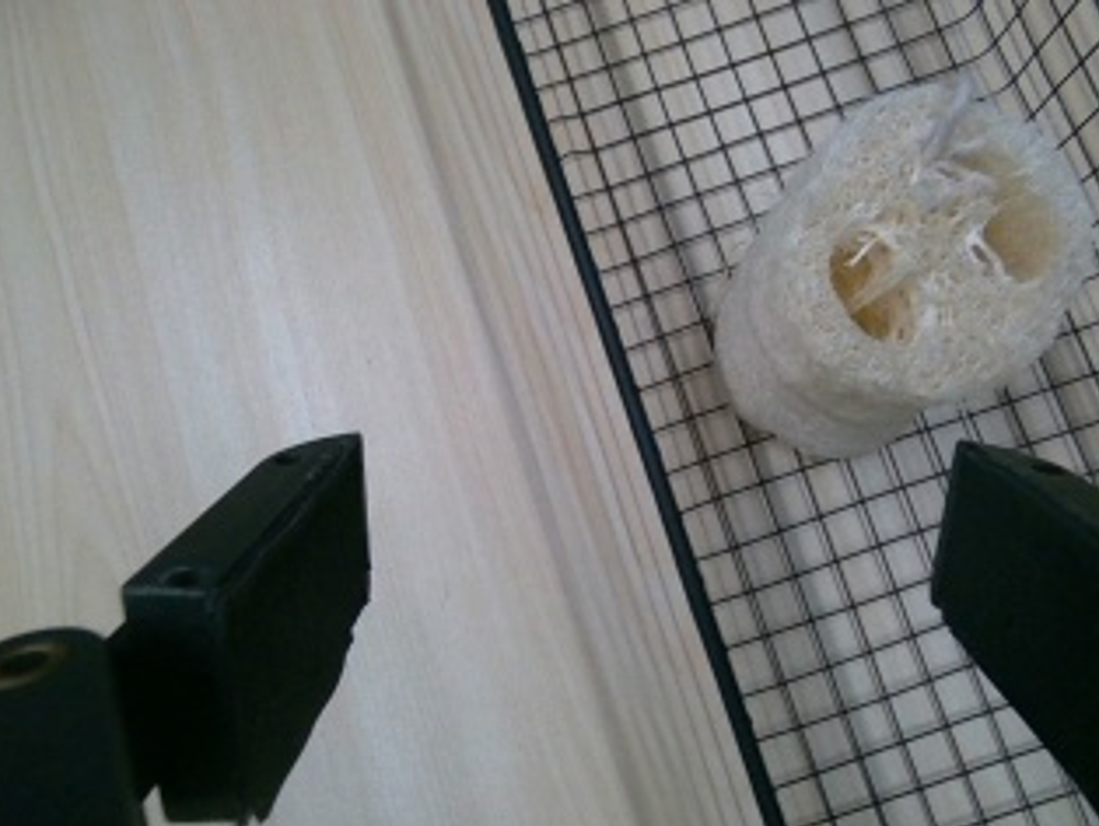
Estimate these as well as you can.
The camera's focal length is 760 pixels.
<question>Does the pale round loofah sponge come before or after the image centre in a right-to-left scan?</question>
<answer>before</answer>
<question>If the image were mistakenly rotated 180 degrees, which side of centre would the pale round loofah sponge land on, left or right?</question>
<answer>left</answer>
